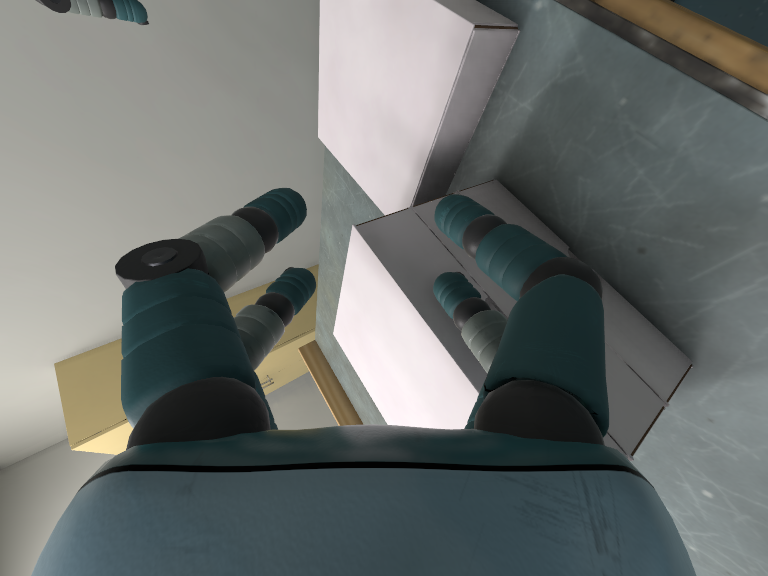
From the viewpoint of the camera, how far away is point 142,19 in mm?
243

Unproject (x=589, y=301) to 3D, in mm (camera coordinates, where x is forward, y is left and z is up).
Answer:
(63, -45, -3)

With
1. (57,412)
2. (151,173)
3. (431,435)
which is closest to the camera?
(431,435)

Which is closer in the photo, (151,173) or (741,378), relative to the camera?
(741,378)

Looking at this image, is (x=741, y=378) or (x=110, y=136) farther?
(x=110, y=136)

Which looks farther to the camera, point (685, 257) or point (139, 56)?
point (139, 56)

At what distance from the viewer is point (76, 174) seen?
2.990 ft

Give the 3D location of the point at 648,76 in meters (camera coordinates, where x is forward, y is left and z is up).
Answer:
(0.161, -0.146, 0.117)

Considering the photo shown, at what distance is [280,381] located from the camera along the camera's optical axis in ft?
7.323

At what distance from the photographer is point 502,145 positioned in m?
0.243

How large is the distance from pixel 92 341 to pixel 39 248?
0.674 m

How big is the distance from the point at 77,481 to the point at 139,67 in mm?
2566

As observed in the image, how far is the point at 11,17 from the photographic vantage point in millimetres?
635

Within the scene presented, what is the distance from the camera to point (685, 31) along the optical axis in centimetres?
14.7

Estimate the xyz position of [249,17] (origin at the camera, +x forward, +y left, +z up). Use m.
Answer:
(0.853, 0.393, 0.790)

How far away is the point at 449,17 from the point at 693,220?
0.193m

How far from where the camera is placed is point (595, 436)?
0.042 m

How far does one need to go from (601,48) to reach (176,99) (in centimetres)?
115.4

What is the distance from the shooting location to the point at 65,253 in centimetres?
107.5

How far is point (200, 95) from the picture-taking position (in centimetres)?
93.3

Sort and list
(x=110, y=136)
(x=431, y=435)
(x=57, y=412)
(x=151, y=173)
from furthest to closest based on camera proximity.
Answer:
(x=57, y=412) → (x=151, y=173) → (x=110, y=136) → (x=431, y=435)

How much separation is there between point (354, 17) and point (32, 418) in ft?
8.608

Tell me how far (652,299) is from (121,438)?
211.6cm
